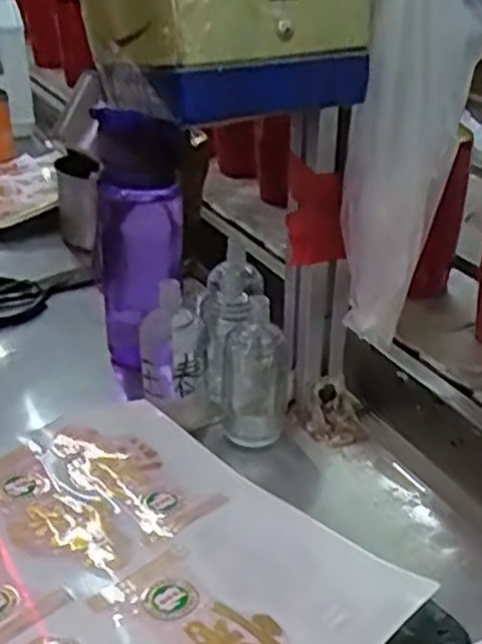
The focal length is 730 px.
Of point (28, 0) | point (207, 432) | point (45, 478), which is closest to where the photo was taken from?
point (45, 478)

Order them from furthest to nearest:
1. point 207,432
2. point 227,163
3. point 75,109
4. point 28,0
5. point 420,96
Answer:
1. point 28,0
2. point 227,163
3. point 75,109
4. point 207,432
5. point 420,96

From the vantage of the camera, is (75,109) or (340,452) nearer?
(340,452)

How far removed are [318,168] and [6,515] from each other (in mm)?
333

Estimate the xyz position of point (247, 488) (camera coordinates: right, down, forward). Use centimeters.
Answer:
(0.5, 12.8, 55.5)

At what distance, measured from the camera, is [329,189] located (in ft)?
1.819

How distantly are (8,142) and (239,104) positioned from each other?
85.4 cm

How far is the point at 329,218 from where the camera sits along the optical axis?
0.565 meters

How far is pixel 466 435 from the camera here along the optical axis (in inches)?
22.90

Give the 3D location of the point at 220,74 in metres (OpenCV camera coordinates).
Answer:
(-0.009, -0.134, 0.438)

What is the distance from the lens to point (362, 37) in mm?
485

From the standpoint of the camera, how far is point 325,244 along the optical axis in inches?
22.60

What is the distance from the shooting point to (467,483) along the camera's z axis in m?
0.589

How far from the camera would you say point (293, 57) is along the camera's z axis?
0.465 metres

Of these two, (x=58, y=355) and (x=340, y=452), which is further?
(x=58, y=355)

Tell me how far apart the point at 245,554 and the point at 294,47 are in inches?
12.66

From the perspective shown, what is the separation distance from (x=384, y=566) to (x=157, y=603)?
153 millimetres

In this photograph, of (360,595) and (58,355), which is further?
(58,355)

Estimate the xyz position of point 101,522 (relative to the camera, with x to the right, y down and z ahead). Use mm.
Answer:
(-98, 143, 520)

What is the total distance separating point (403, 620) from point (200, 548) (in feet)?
0.487

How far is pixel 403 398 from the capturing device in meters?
0.649

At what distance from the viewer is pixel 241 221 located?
97.6 cm

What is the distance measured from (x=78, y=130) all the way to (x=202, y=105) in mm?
451
